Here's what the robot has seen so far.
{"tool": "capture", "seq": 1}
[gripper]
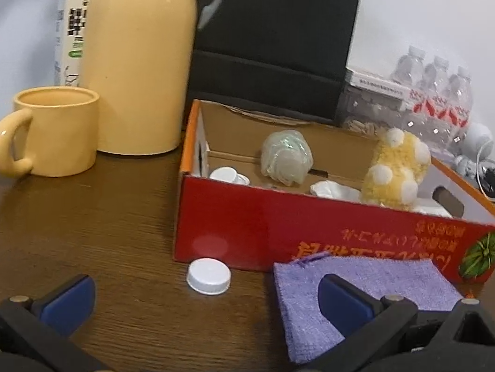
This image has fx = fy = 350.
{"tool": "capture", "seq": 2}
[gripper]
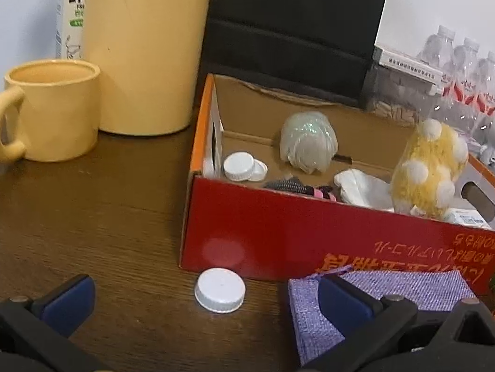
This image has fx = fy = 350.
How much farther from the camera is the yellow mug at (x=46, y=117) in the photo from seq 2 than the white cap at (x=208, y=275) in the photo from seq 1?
0.046 m
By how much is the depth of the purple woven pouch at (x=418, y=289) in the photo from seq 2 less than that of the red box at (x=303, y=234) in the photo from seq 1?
0.047 m
